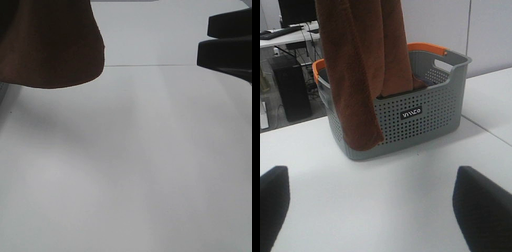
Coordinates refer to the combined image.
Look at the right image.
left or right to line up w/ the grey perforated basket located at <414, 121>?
Right.
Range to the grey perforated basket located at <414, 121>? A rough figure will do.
Around 0.54 m.
